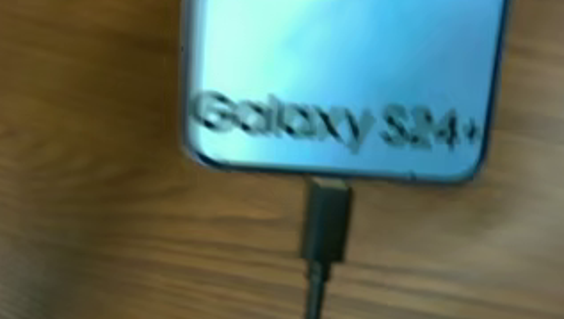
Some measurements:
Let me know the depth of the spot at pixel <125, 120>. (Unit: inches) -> 16.3 in
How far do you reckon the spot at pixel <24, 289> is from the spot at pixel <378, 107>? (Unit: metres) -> 0.388 m
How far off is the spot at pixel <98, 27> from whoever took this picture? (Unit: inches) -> 17.1 in
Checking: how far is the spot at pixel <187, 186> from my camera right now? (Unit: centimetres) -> 38.6 cm
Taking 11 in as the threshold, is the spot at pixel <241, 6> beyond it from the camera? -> no
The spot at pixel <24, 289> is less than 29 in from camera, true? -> yes
